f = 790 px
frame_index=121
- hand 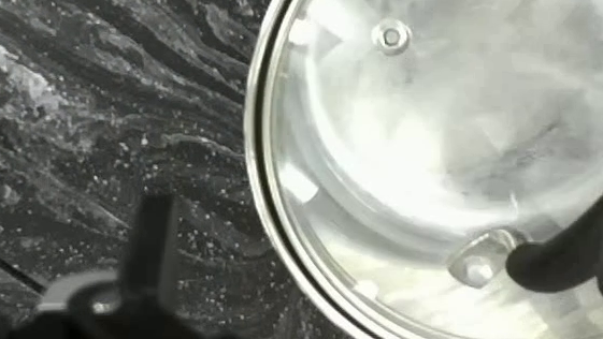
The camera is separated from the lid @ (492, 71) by 324 millimetres.
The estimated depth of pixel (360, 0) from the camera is 310 millimetres.
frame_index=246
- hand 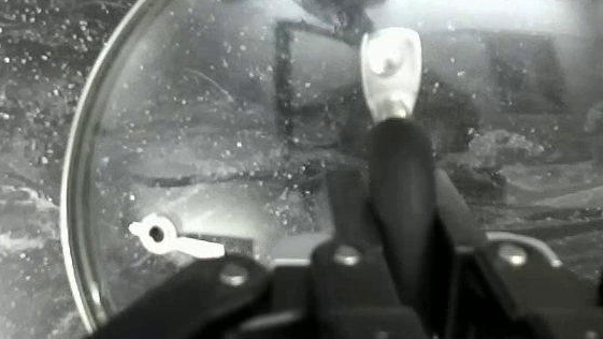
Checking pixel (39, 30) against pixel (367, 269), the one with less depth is pixel (367, 269).
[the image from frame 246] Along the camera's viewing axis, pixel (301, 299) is 125 millimetres out.
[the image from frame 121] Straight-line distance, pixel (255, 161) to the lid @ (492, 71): 135 millimetres.
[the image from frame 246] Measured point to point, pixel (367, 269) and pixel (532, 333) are 28 millimetres apart.
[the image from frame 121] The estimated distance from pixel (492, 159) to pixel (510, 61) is 42 millimetres.
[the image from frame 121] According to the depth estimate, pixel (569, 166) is 338 millimetres from the camera.
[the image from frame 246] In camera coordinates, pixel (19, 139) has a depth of 315 millimetres.
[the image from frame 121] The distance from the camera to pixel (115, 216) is 347 millimetres.
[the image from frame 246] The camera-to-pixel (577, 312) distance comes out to 109 millimetres.
